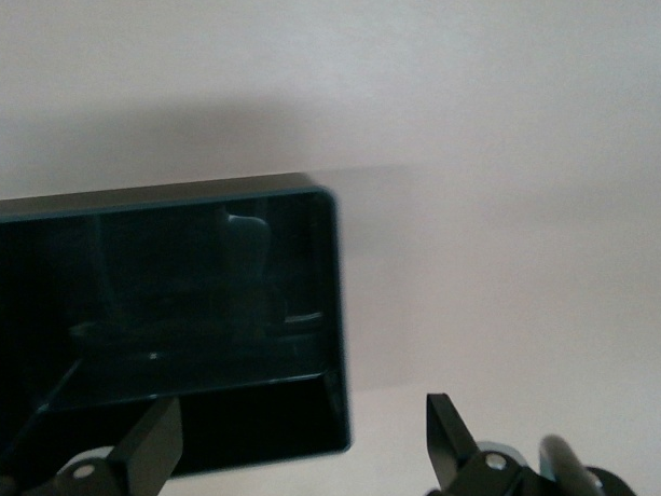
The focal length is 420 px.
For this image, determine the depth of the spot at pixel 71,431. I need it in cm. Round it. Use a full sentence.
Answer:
The range from the camera to the spot at pixel 71,431 is 39 cm.
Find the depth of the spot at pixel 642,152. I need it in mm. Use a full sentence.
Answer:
Measured from the camera, the spot at pixel 642,152 is 399 mm away.
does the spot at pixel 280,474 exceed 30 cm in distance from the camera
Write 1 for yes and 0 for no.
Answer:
1
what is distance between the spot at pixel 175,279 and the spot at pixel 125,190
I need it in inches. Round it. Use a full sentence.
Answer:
The distance separating the spot at pixel 175,279 and the spot at pixel 125,190 is roughly 4 in.
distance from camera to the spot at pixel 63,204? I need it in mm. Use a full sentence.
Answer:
The spot at pixel 63,204 has a depth from the camera of 350 mm.
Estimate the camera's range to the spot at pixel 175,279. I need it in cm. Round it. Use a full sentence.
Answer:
The depth of the spot at pixel 175,279 is 39 cm.
